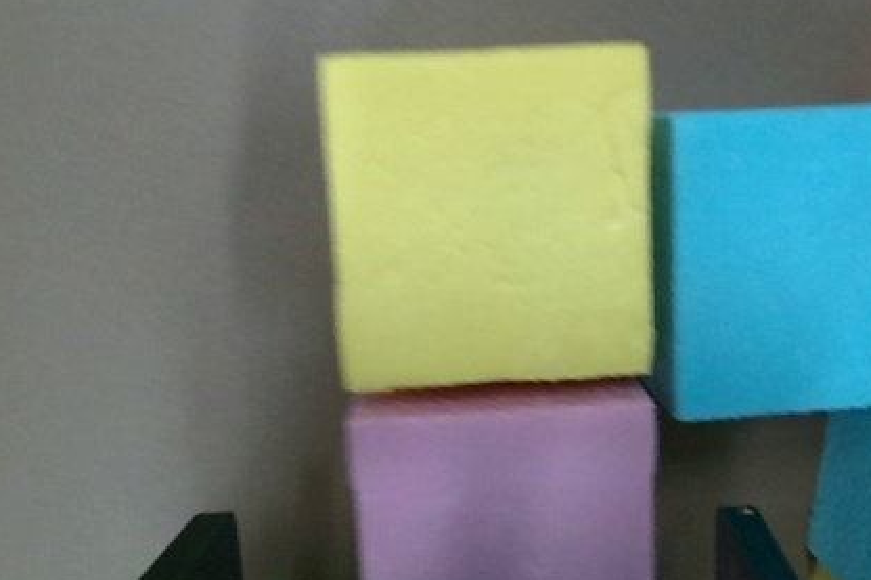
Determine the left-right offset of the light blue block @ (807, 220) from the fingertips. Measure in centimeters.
Right: 6.2 centimeters.
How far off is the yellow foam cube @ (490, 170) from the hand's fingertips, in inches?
2.8 inches.
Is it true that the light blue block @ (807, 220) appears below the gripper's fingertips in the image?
No.
